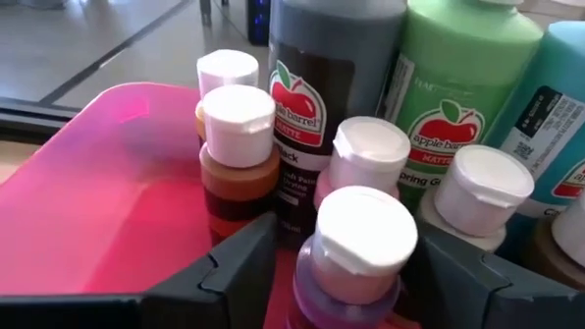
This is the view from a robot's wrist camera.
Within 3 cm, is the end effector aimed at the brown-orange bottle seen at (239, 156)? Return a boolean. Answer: false
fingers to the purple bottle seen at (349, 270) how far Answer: About 33 mm from the purple bottle seen at (349, 270).
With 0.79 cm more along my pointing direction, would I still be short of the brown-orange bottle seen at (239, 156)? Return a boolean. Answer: true
